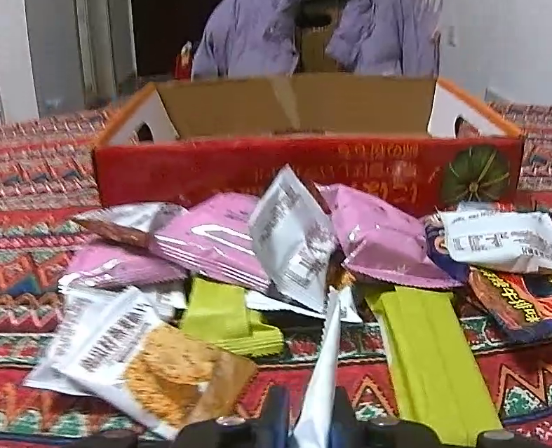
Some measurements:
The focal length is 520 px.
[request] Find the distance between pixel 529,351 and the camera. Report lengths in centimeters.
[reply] about 25.6 centimeters
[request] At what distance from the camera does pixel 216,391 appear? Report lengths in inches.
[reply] about 9.1 inches
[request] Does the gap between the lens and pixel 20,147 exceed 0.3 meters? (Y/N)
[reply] Y
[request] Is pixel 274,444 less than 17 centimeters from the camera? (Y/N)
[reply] Y
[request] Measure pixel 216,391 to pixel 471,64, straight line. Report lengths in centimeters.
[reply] about 174.1 centimeters
